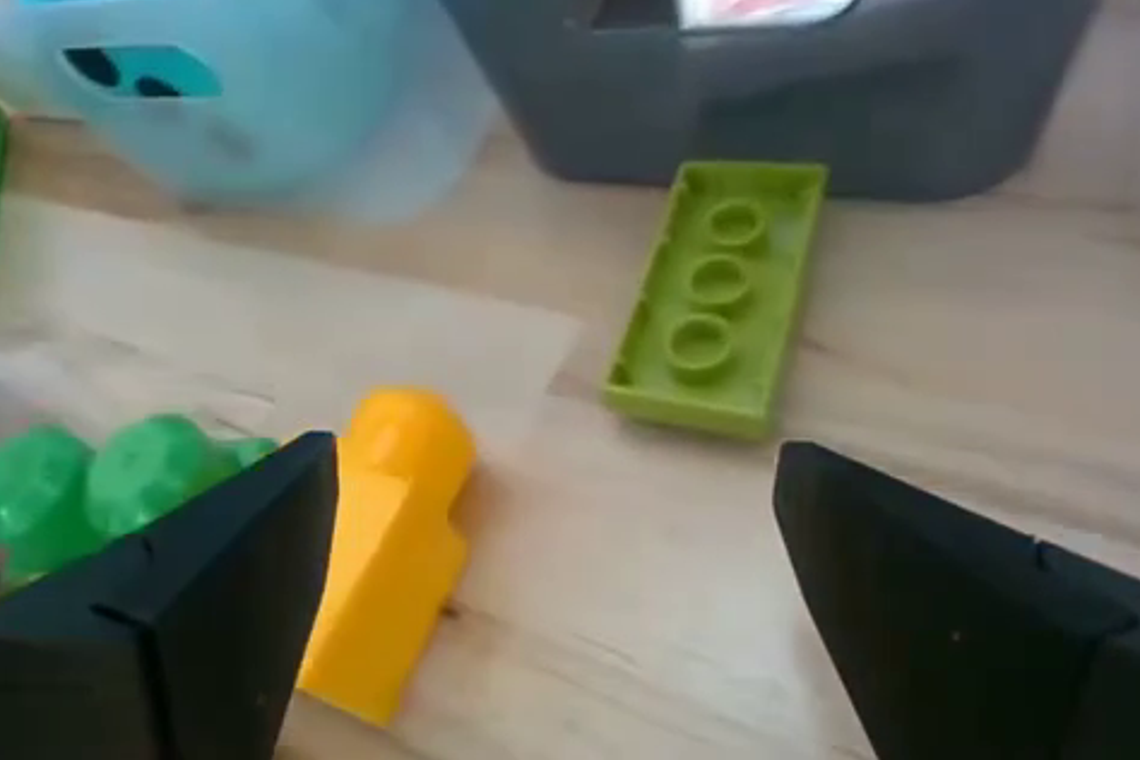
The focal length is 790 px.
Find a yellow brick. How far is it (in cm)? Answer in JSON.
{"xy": [386, 547], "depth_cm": 13.7}
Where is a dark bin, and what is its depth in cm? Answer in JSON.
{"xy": [773, 56], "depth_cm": 15.4}
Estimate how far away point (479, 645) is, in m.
0.151
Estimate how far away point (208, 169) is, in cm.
24.8
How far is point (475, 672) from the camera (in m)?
0.148
